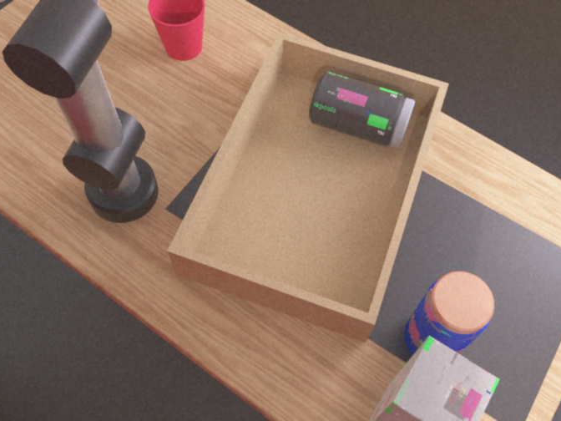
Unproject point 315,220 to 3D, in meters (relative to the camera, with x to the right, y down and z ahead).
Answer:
(0.049, 0.013, 0.832)

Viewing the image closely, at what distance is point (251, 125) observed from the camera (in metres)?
0.878

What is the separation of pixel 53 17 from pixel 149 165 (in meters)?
0.300

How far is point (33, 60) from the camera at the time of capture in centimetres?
55.8

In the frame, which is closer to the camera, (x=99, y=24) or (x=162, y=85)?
(x=99, y=24)

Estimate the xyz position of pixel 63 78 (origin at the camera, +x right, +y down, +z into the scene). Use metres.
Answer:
(-0.201, -0.122, 0.568)

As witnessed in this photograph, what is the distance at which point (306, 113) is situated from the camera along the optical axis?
3.010ft

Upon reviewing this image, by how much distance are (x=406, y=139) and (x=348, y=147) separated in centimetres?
8.9

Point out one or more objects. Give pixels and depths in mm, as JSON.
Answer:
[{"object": "jar", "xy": [451, 312], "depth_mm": 625}, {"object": "cup", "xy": [179, 36], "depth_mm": 904}]

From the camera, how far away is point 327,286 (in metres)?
0.786

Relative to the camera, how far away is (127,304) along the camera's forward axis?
774 mm

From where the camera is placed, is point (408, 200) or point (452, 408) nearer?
point (452, 408)

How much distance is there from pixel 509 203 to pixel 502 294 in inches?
5.60

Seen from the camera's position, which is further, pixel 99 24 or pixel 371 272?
pixel 371 272

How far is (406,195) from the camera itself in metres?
0.770

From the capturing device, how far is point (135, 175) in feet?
2.609

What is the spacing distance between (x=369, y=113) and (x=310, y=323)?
0.981ft

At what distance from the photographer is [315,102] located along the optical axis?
0.847 meters
